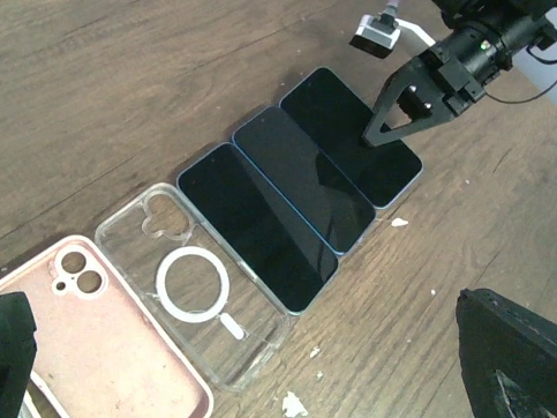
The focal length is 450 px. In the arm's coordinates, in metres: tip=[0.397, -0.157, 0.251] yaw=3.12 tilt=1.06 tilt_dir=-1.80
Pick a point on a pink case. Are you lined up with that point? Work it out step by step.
Pink case: at (110, 368)
Where the gripper would land if it went straight down: (112, 408)
Gap right in the picture ≈ -0.004 m
Gap up in the picture ≈ 0.022 m
Picture right, in the arm's axes = (cos(yaw), sin(yaw)) = (cos(3.12), sin(3.12)) = (-1.000, 0.022)
Picture up, in the arm's axes = (-sin(yaw), cos(yaw)) = (-0.022, -1.000)
Move = gap right · picture right + gap up · picture up = -0.004 · (-1.000, 0.022) + 0.022 · (-0.022, -1.000) = (0.004, -0.022) m
Goal = tip + move = (0.397, -0.157) + (0.004, -0.022) = (0.401, -0.179) m
Distance to move = √(0.004² + (-0.022)²) = 0.022 m
Lined up (within 0.02 m)? 0.022 ≥ 0.02, so no
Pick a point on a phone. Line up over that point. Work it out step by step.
Phone: at (322, 104)
Where the gripper would land if it went straight down: (112, 408)
Gap right in the picture ≈ 0.170 m
Gap up in the picture ≈ 0.280 m
Picture right, in the arm's axes = (cos(yaw), sin(yaw)) = (cos(3.12), sin(3.12)) = (-1.000, 0.022)
Picture up, in the arm's axes = (-sin(yaw), cos(yaw)) = (-0.022, -1.000)
Move = gap right · picture right + gap up · picture up = 0.170 · (-1.000, 0.022) + 0.280 · (-0.022, -1.000) = (-0.176, -0.276) m
Goal = tip + move = (0.397, -0.157) + (-0.176, -0.276) = (0.221, -0.433) m
Distance to move = √((-0.176)² + (-0.276)²) = 0.327 m
Lined up to begin with (within 0.02 m)? 0.327 ≥ 0.02, so no
